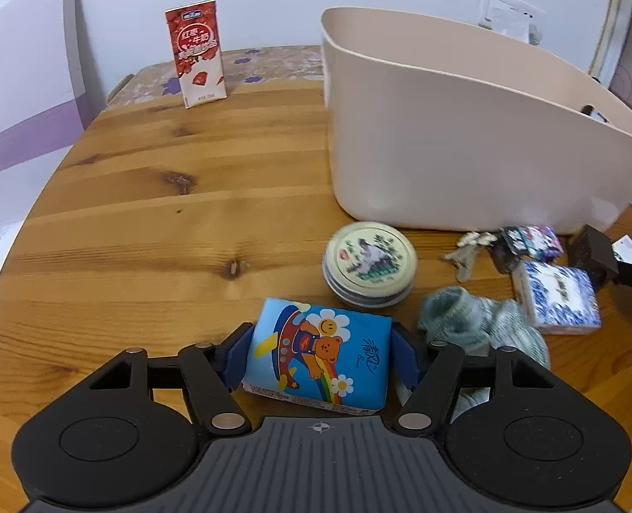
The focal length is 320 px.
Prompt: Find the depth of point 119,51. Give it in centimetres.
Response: Roughly 44.0 centimetres

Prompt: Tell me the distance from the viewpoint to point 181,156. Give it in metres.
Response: Roughly 0.272 metres

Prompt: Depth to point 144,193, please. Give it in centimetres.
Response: Roughly 24.2 centimetres

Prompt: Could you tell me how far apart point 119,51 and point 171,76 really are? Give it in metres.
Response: Roughly 0.194 metres

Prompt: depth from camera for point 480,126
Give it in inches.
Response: Roughly 5.1 inches

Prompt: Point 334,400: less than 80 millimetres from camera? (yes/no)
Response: No

